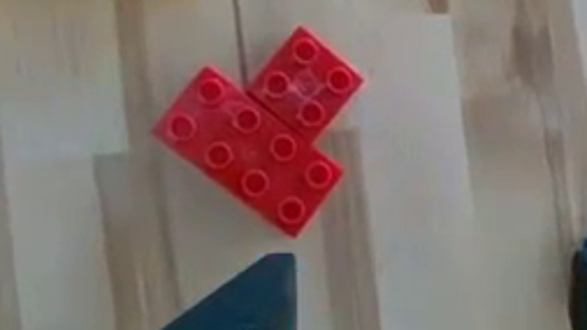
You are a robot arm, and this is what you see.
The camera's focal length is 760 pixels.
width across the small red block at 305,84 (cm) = 3.0
